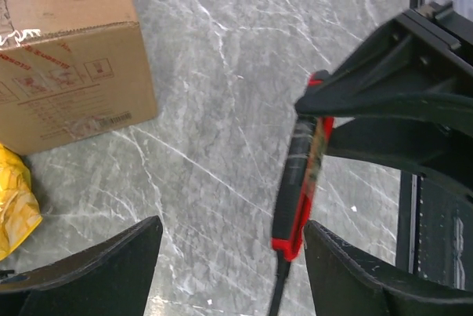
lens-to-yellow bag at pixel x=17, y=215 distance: 35 centimetres
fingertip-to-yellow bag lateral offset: left: 25 centimetres
